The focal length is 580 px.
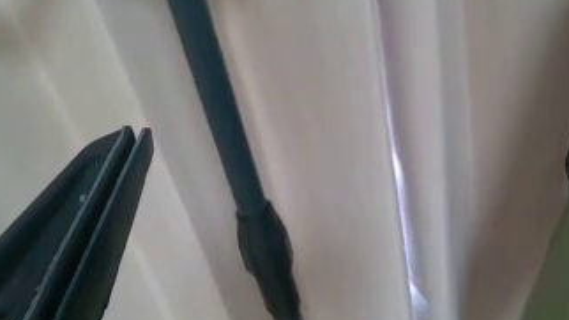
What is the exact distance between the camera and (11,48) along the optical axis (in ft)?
1.425

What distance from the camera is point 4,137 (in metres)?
0.458

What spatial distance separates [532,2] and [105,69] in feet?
1.232

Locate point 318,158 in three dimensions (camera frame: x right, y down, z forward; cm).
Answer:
(3.3, -0.2, 55.7)

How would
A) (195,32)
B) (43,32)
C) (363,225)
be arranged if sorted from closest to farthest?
(195,32) < (43,32) < (363,225)

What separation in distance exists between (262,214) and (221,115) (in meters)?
0.068

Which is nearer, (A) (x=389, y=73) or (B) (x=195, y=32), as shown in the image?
(B) (x=195, y=32)

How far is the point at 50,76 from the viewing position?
455 millimetres

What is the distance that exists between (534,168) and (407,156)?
0.195 metres

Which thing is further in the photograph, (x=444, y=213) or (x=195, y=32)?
(x=444, y=213)

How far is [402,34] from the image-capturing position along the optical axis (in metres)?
0.467

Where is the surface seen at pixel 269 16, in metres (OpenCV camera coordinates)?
(-0.013, -0.117, 0.472)

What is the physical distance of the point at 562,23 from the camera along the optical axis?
0.527m

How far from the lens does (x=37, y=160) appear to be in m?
0.482

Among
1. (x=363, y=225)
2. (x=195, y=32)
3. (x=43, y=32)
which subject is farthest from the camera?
(x=363, y=225)

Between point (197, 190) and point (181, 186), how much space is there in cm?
1.7

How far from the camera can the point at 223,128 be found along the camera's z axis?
29.3 cm

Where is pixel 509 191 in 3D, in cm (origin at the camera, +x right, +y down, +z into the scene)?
(26.3, 3.7, 66.1)

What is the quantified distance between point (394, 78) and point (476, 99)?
0.413 ft

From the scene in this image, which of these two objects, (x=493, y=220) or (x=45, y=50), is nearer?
(x=45, y=50)

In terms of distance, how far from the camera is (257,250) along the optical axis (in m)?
0.340

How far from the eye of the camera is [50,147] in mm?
484

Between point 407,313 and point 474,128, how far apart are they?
23.9cm
